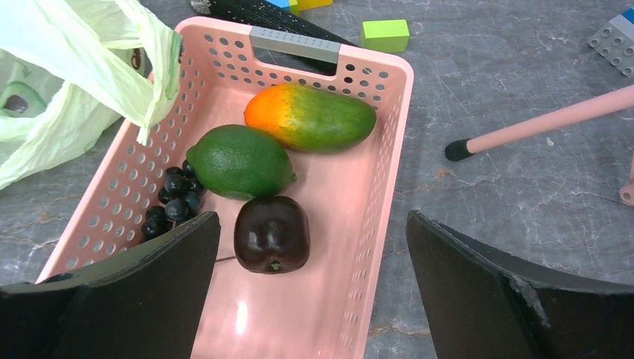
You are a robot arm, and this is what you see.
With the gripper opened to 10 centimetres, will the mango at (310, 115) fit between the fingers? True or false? True
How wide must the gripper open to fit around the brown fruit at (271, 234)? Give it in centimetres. 5.8 centimetres
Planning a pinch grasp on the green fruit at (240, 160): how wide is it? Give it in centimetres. 7.0 centimetres
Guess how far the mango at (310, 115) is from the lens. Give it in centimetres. 28.2 centimetres
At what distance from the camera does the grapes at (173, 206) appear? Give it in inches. 10.4 inches
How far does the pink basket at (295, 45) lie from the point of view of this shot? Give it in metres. 0.276 metres
